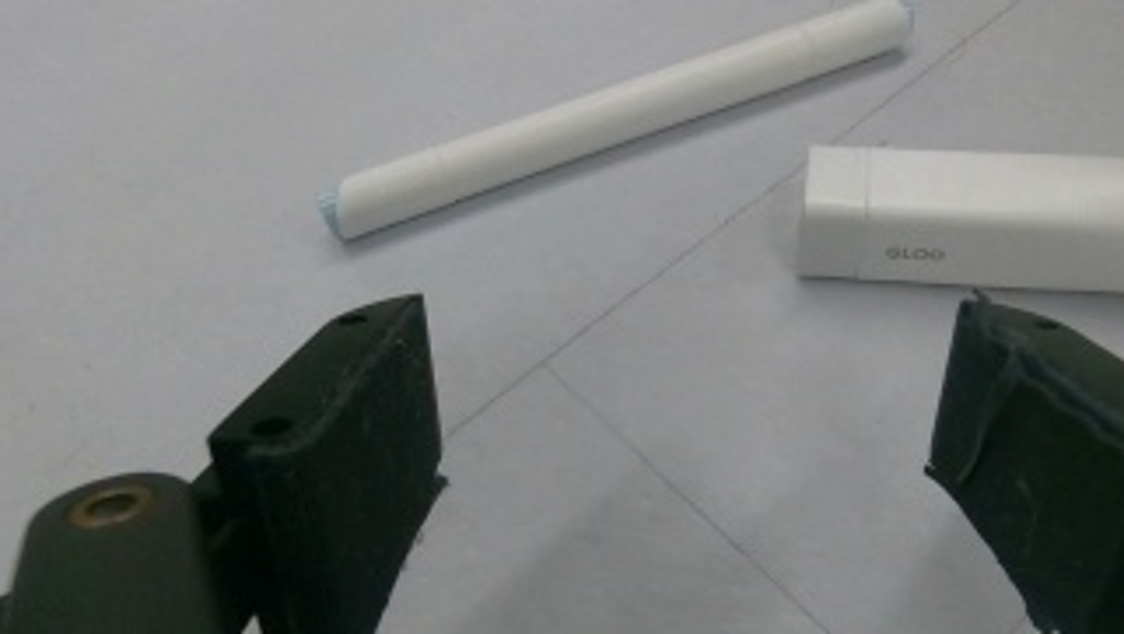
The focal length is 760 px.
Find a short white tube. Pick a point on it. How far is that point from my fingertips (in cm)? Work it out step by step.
Where the fingertips would meet: at (671, 387), depth: about 10.8 cm
Short white tube: at (1069, 222), depth: about 13.4 cm
Ahead = object depth - fingertip depth = 13.4 - 10.8 = 2.6 cm
Right of the fingertips: about 7.2 cm
Down from the fingertips: about -3.0 cm
Total distance = sqrt(ahead^2 + right^2 + down^2) = sqrt(2.6^2 + 7.2^2 + (-3.0)^2) = 8.2 cm
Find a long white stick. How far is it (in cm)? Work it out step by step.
Position in the image: (614, 110)
Edge pixels: (608, 89), (627, 142)
Size in the image = sqrt((627 - 608)^2 + (142 - 89)^2) = 56 px
Actual size: about 1.3 cm
Depth = focal length * actual size / size in the image = 760 * 1.3 / 56 = 17.6 cm
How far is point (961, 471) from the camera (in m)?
0.102
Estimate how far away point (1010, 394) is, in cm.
9.1
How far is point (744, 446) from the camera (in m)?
0.138
